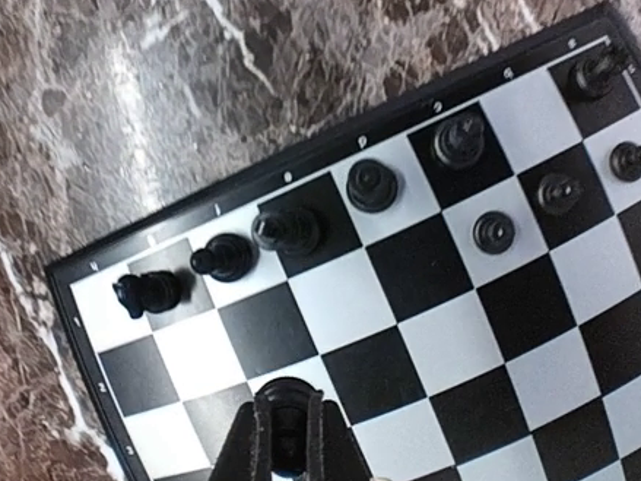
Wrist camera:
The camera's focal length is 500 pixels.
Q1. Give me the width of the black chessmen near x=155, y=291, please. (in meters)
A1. 0.015 meters

